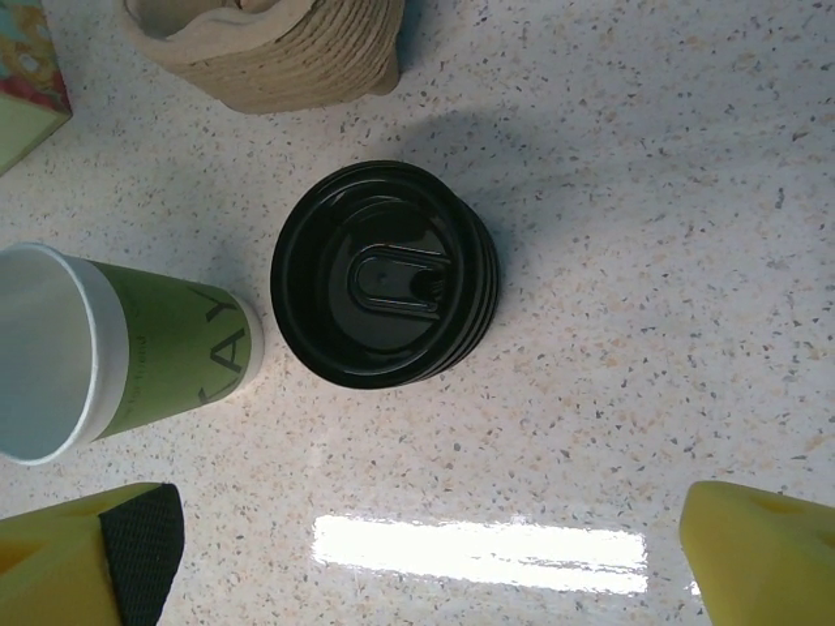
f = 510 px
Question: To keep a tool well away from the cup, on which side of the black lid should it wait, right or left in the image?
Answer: right

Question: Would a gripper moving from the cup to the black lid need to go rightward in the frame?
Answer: yes

